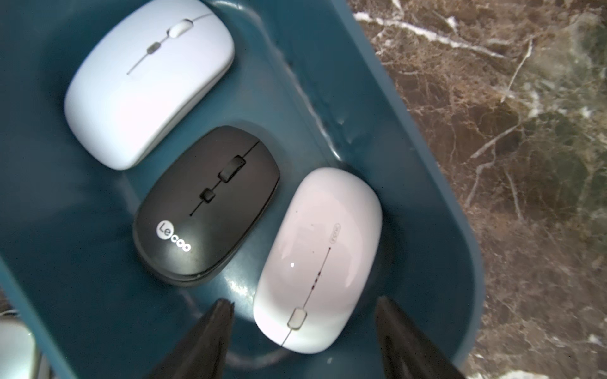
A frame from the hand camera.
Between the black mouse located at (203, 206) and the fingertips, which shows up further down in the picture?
The fingertips.
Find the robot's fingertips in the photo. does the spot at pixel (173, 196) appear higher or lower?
Higher.
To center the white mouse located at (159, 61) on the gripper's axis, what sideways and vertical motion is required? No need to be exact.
Left by 0.08 meters; up by 0.10 meters.
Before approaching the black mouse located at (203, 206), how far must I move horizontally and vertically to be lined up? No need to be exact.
Left by 0.05 meters; up by 0.03 meters.
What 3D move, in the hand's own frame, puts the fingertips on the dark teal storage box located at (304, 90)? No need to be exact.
Right by 0.00 meters; up by 0.08 meters; forward by 0.10 meters.
